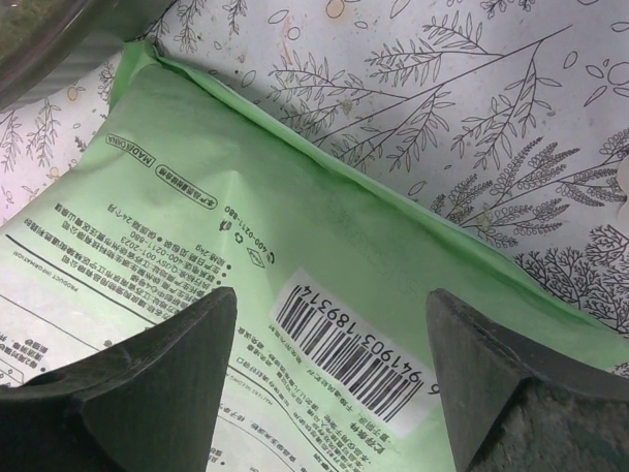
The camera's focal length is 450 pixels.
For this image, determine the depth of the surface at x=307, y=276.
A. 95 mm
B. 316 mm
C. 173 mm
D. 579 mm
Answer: C.
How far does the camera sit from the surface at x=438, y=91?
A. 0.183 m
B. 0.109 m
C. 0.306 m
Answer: A.
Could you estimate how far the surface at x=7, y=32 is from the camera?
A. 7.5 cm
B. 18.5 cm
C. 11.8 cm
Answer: B.
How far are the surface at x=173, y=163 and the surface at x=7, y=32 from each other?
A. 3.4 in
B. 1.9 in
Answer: A.
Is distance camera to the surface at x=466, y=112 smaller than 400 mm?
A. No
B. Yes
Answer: B.
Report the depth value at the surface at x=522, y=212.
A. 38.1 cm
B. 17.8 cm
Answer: B.
